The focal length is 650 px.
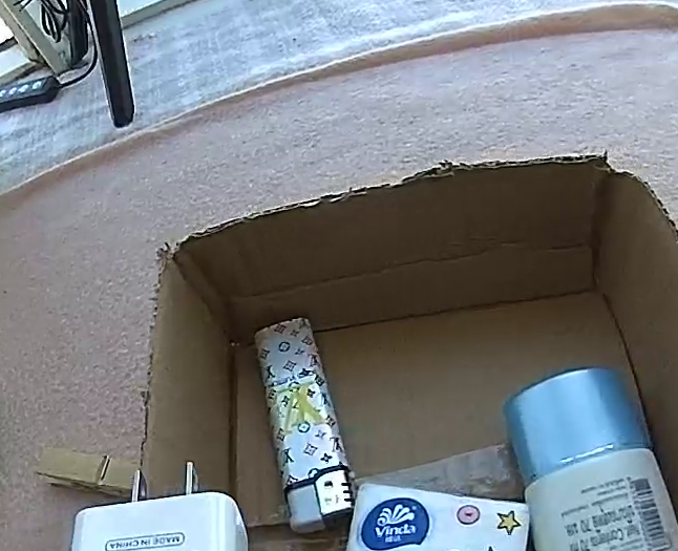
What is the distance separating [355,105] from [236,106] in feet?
0.24

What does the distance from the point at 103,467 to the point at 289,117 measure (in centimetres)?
22.2

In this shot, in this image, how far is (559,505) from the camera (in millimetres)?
171

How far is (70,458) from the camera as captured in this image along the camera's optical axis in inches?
9.41

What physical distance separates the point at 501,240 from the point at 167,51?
12.92 inches

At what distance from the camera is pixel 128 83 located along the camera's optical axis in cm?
40.5

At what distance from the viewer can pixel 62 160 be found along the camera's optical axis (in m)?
0.40

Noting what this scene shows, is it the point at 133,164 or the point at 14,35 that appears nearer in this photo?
the point at 133,164

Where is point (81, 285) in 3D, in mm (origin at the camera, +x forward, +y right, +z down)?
(318, -132, 3)

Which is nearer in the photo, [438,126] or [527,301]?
[527,301]

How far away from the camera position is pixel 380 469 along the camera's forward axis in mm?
217

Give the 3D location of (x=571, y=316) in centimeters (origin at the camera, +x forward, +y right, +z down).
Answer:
(24.2, 9.1, 1.1)

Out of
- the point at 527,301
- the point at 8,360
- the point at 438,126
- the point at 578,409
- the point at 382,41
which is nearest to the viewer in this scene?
the point at 578,409

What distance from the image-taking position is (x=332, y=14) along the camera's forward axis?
0.44 meters

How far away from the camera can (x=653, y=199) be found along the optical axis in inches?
7.61

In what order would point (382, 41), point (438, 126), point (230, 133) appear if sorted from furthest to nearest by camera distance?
1. point (382, 41)
2. point (230, 133)
3. point (438, 126)

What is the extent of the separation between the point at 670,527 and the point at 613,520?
0.02 m

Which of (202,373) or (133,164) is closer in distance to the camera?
(202,373)

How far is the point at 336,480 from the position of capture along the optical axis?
20.5cm

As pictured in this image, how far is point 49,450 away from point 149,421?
0.10 m

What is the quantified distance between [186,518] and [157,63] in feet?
1.35

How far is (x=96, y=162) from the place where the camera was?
0.38m

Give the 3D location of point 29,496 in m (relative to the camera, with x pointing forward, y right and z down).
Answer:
(0.243, -0.132, 0.093)
